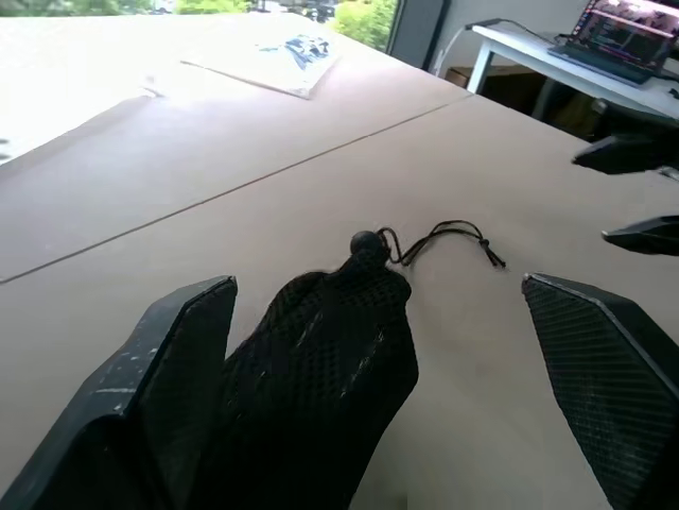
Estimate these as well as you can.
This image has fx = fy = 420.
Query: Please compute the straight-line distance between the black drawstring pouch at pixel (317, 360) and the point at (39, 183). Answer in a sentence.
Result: The distance is about 0.247 m.
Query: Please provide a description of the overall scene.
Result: A black mesh drawstring bag lies on a pale tabletop between the dark jaws of a gripper. A clear plastic bag rests farther back near a window with greenery outside. An open laptop stands on a white table in the upper right.
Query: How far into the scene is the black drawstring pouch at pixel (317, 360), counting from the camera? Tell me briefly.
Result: Approximately 0.115 m.
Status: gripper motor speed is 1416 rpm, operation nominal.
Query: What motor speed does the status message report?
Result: 1416 rpm
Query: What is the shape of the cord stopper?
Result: The cord stopper is rounded, resembling a small ball.
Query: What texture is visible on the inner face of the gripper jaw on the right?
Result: The inner face has a texture of fine, closely spaced ridges.
